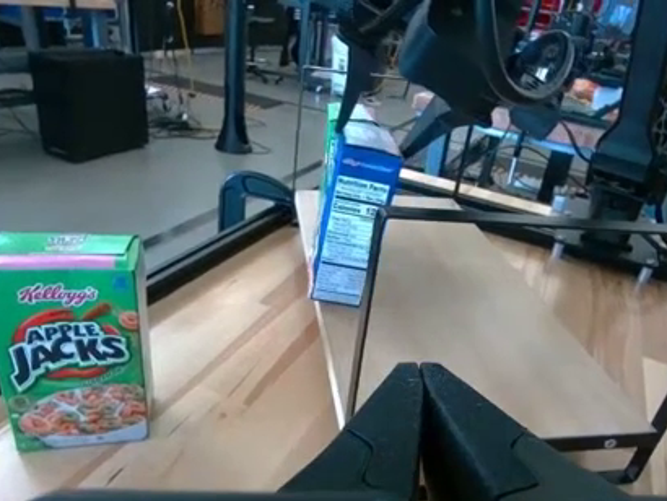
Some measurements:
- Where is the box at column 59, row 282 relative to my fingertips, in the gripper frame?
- left 16.8 centimetres, down 2.6 centimetres, forward 15.0 centimetres
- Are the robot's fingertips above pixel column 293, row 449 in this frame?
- yes
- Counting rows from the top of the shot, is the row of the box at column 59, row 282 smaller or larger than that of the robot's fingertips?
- smaller
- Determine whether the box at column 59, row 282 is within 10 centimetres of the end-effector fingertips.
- no
